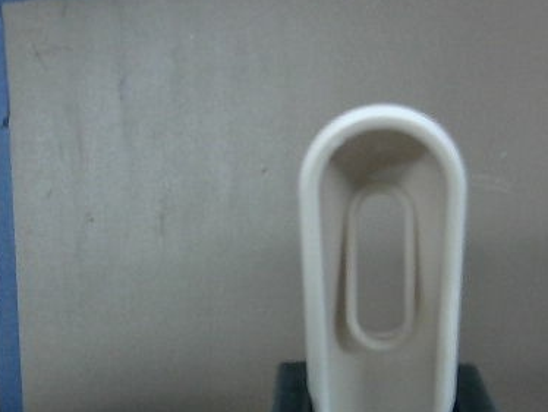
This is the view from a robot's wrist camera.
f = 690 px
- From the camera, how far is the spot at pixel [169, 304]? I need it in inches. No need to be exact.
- 10 inches
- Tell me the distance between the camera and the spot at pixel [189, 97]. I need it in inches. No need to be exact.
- 10 inches
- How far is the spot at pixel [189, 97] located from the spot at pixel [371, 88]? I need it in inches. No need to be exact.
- 3 inches
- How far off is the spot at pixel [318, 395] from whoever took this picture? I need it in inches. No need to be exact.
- 5 inches
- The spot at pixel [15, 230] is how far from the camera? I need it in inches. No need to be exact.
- 11 inches
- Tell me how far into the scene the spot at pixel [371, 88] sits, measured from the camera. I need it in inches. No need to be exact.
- 10 inches
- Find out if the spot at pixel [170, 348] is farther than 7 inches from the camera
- yes
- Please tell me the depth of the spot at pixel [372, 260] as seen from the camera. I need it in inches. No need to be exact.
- 10 inches
